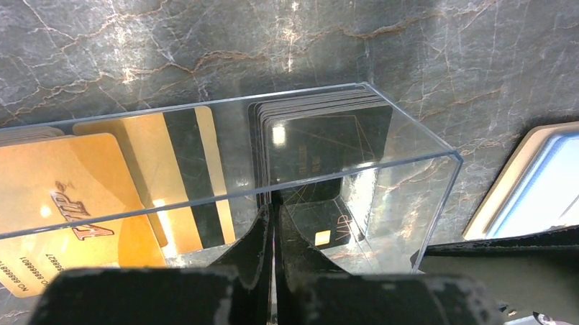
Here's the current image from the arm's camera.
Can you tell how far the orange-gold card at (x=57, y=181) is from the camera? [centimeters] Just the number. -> 12.4
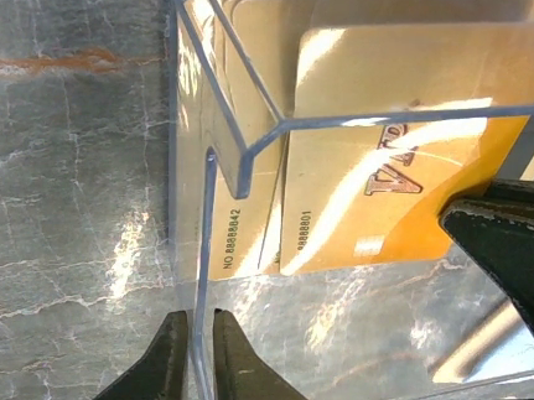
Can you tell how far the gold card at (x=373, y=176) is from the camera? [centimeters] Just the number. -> 13.9
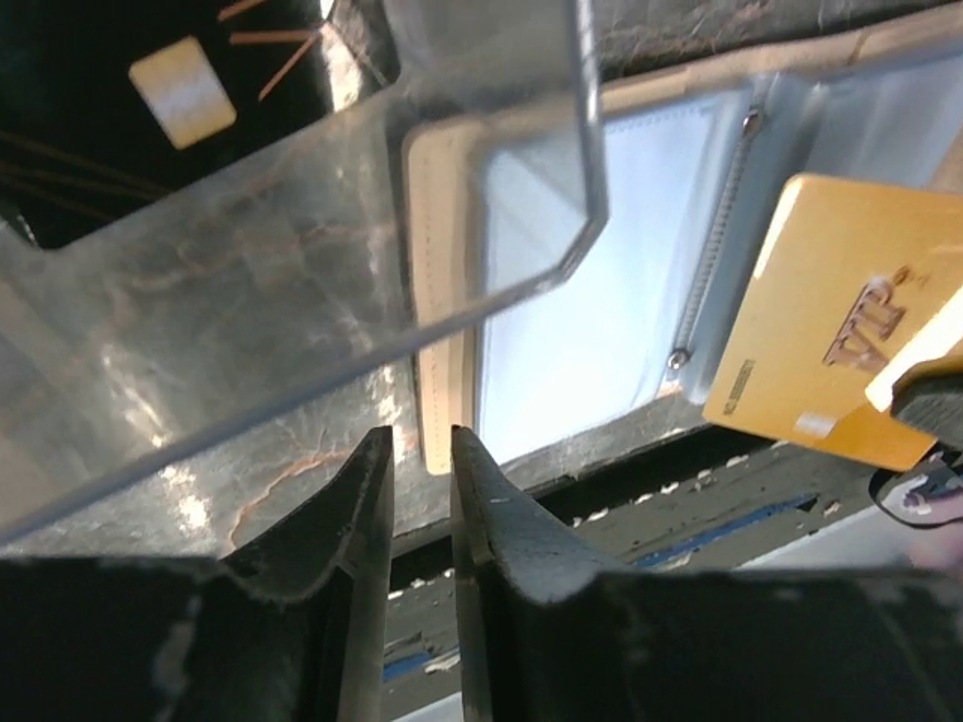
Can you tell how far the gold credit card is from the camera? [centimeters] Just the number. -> 13.2
